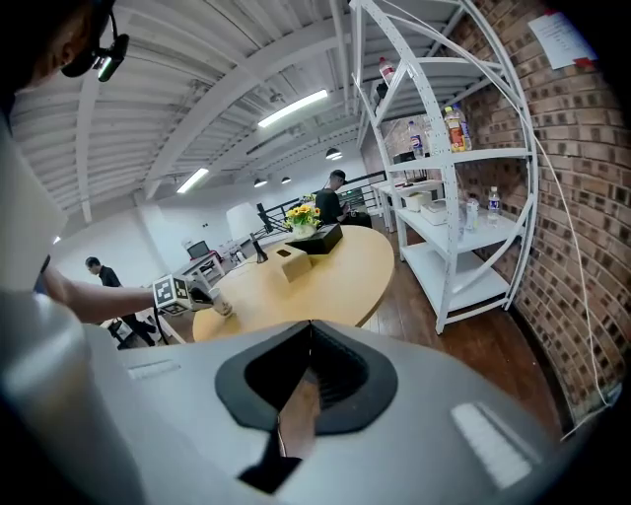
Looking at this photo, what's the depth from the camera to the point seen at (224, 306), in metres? The point seen at (224, 306) sits about 0.44 meters away.
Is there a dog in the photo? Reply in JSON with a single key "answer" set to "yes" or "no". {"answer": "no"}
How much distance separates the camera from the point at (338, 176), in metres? Roughly 1.59 meters.
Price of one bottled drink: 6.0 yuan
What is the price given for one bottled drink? 6.0 yuan
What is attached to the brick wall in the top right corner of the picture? A sheet of paper
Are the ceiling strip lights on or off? The ceiling strip lights are on.
